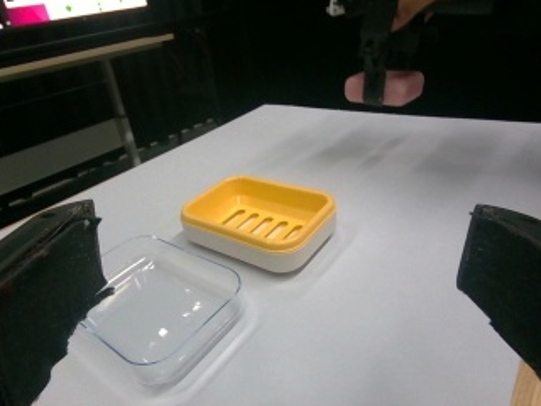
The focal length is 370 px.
3D dist the spot at pixel column 242, row 141 to the soap at column 403, row 88 (centimetres): 26.8
farther from viewpoint the spot at pixel column 381, row 249 vs the soap at column 403, row 88: soap at column 403, row 88
the dish at column 259, row 222 depth value (centimetres): 36.4
the spot at pixel column 125, row 137 distance from viewpoint (centimetres): 180.3
sensor-to-spot at pixel column 491, row 357 distance (centimetres): 22.5
measured depth of the spot at pixel column 242, row 141 (centimetres): 60.2
distance from camera to the spot at pixel column 200, row 224 (centimetres): 32.5
the spot at pixel column 29, row 120 observed depth (centimetres): 188.7
